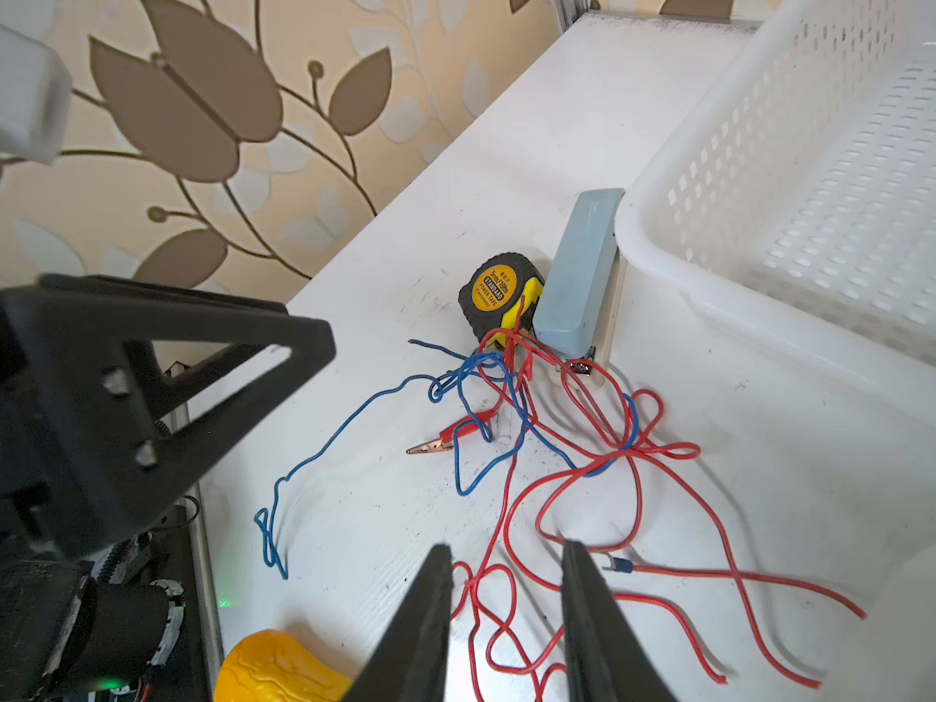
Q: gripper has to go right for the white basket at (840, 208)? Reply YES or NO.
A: YES
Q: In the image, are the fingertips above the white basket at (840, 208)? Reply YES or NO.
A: NO.
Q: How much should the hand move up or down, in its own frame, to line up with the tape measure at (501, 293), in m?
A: It's 0.022 m down in the gripper's frame.
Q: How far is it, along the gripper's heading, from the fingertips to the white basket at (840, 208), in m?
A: Something like 0.216 m.
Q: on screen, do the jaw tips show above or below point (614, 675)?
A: The jaw tips appear above point (614, 675) in the photo.
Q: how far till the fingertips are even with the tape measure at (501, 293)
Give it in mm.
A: That'd be 233 mm.
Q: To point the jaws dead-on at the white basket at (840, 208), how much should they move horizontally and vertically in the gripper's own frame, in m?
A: Move 0.233 m right and 0.042 m up.
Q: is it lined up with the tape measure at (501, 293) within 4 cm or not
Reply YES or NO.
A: YES
